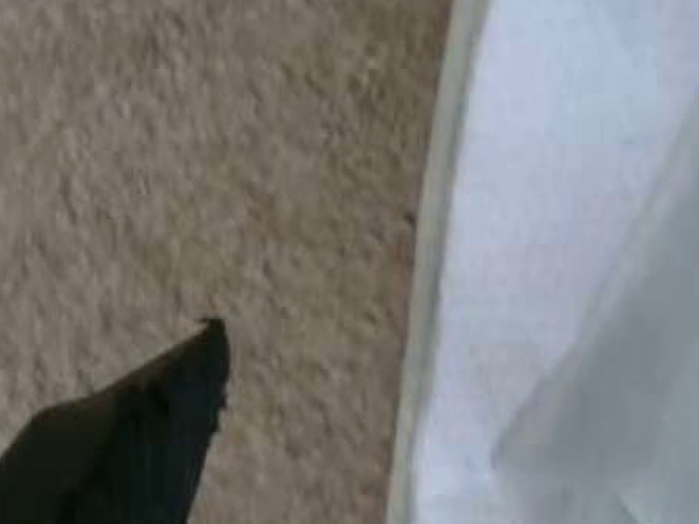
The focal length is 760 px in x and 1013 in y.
Operator: Tell me how far it is between pixel [154, 52] and pixel [385, 85]. Report lengths in centimetres. A rough figure will do.
Robot: ~5 cm.
Operator: Could you estimate how far pixel [158, 41] is from the camera? Report lengths in centimetres. A rough figure will do.
Robot: ~16 cm.
Operator: How far off is pixel [385, 85] from whoever took this picture? Report lengths in centimetres. A rough figure will do.
Robot: ~15 cm.
Operator: Tell me how far into the scene pixel [154, 52] sits, measured from the camera. Report lengths in centimetres. A rough figure will do.
Robot: ~16 cm.
Operator: Say the depth of pixel [60, 310]. Report lengths in centimetres. A rough figure will do.
Robot: ~18 cm.
Operator: Taking depth into account, what's the distance between pixel [53, 310] and pixel [277, 260]? Report lengths in centimetres. A rough figure will do.
Robot: ~6 cm.
Operator: What depth would a depth sensor at the camera report for pixel [125, 21]? Report lengths in centimetres. A rough figure will do.
Robot: ~17 cm.
Operator: Depth to pixel [53, 310], please. Report lengths in centimetres. A rough figure will do.
Robot: ~18 cm.
